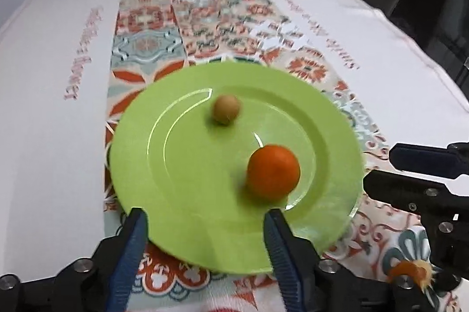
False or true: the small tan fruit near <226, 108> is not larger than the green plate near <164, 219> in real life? true
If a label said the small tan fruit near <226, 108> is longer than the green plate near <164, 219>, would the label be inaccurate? yes
